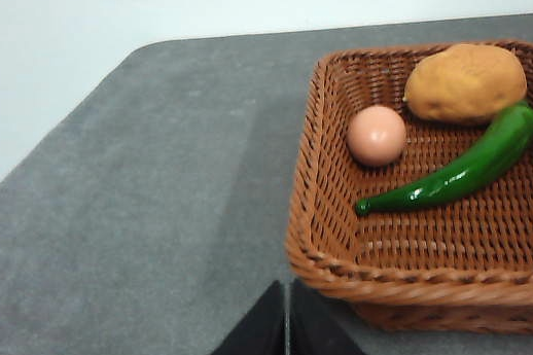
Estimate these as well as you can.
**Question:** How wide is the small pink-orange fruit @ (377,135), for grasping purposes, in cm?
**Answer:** 4 centimeters.

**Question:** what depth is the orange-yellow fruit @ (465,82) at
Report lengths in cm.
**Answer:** 36 centimeters.

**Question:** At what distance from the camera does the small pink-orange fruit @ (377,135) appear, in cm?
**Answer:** 33 centimeters.

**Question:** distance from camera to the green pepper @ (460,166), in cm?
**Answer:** 30 centimeters.

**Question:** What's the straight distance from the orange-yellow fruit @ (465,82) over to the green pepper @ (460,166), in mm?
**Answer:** 85 millimeters.

